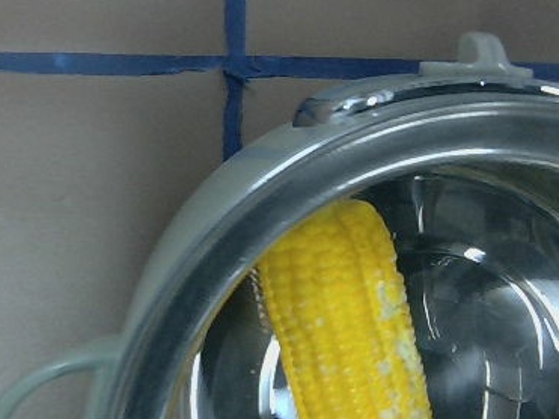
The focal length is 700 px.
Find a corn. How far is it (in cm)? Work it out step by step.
Pixel: (335, 299)
Edges: (294, 398), (419, 364)
Apparent size = sqrt((419 - 294)**2 + (398 - 364)**2) = 130 px
Actual size ~ 4.9 cm
Distance from the camera = focal length * actual size / apparent size = 700 * 4.9 / 130 = 26.4 cm
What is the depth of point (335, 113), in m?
0.222
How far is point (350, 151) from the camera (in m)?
0.207
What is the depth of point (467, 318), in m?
0.314
